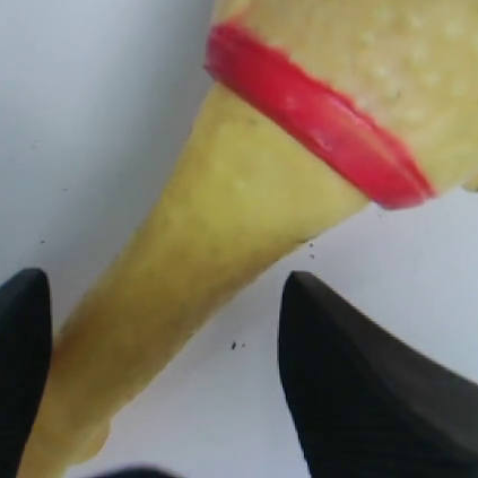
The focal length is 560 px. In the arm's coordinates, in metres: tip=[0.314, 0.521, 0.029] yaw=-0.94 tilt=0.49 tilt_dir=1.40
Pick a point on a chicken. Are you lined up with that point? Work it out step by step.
Chicken: pixel (365, 62)
Where the gripper would land: (166, 339)
Gap right in the picture ≈ 0.038 m
Gap up in the picture ≈ 0.054 m
Picture right, in the arm's axes = (cos(yaw), sin(yaw)) = (cos(-0.94), sin(-0.94)) = (0.590, -0.808)
Picture up, in the arm's axes = (-sin(yaw), cos(yaw)) = (0.808, 0.590)
Move = gap right × picture right + gap up × picture up = 0.038 × (0.590, -0.808) + 0.054 × (0.808, 0.590) = (0.066, 0.001) m
New position = tip + move = (0.314, 0.521) + (0.066, 0.001) = (0.380, 0.522) m
Distance to move = √(0.066² + 0.001²) = 0.066 m
Lined up (within 0.02 m)? 0.066 ≥ 0.02, so no
